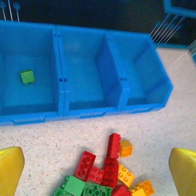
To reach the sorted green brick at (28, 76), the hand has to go left.
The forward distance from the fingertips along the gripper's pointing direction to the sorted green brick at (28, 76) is 0.33 meters.
